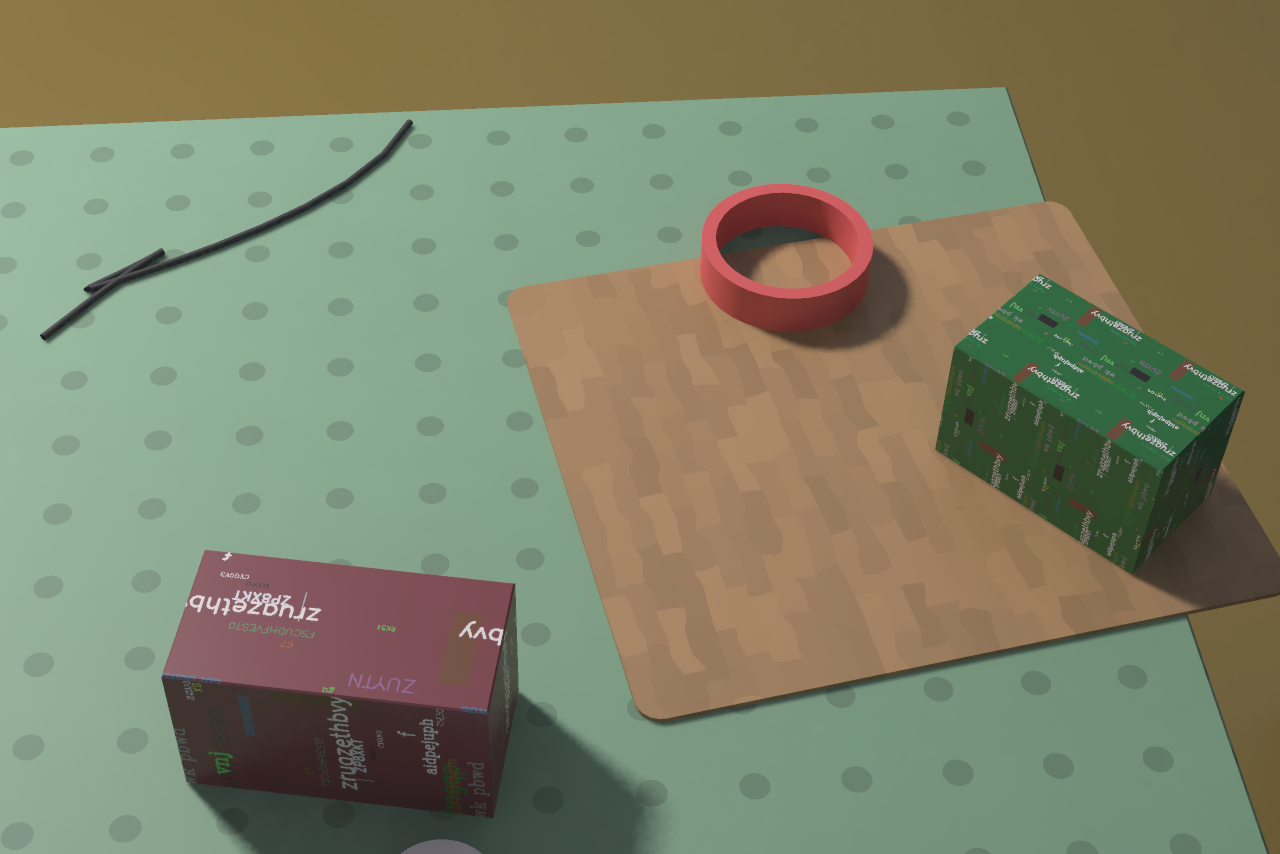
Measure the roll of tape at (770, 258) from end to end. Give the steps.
True size ≈ 9.0 cm
Endpoints: (700, 258), (871, 258)
Size in the image = 871 - 700 = 171 px
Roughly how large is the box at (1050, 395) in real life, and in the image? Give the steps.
True size ≈ 14.4 cm
Endpoints: (962, 339), (1208, 496)
Size in the image = √((1208 - 962)² + (496 - 339)²) = 292 px
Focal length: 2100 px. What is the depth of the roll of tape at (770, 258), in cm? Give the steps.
Distance = focal length · true size / size in the image = 2100 · 9.0 / 171 = 110.5 cm
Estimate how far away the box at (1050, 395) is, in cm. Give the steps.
Distance = focal length · true size / size in the image = 2100 · 14.4 / 292 = 103.6 cm
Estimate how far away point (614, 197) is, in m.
1.175
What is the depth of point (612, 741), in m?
0.925
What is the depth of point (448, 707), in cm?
84.2
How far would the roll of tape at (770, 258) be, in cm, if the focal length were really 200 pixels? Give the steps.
Distance = focal length · true size / size in the image = 200 · 9.0 / 171 = 10.5 cm
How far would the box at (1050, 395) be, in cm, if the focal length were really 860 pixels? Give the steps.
Distance = focal length · true size / size in the image = 860 · 14.4 / 292 = 42.4 cm
